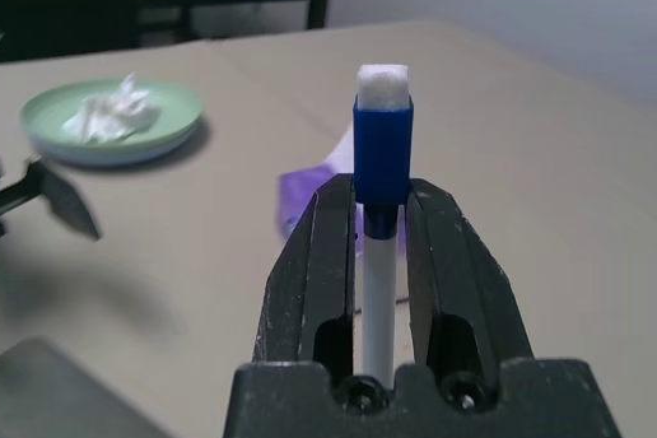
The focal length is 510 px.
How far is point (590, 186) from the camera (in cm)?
62.0
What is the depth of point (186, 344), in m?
0.35
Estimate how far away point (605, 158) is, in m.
0.69
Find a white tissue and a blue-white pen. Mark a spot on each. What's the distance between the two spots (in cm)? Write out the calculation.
White tissue: pixel (112, 116), depth ≈ 54.6 cm
Blue-white pen: pixel (385, 110), depth ≈ 10.6 cm
Offset across the image ≈ 24.7 cm
Depth offset = 54.6 − 10.6 = 44.0 cm
Distance = √(offset across the image² + depth offset²) = √(24.7² + 44.0²) = 50.5 cm
